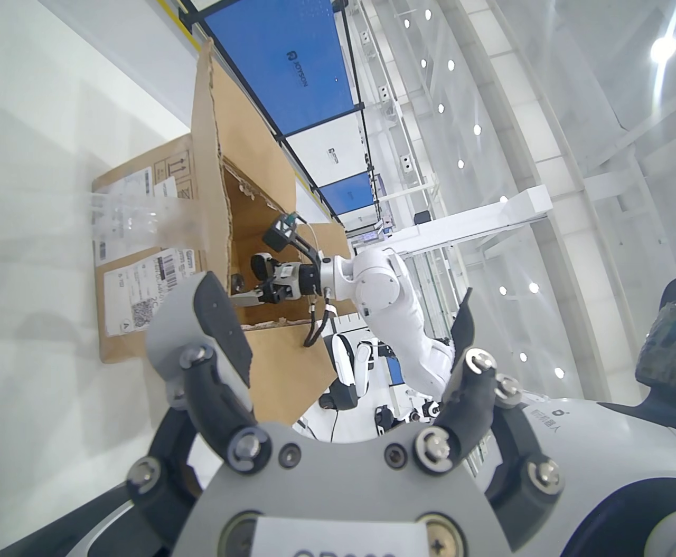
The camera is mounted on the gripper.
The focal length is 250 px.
pixel [329, 201] distance from viewpoint: 4.5 meters
less depth (pixel [602, 346] vs pixel [465, 481]): pixel [465, 481]
pixel [592, 328] camera range: 3.9 meters
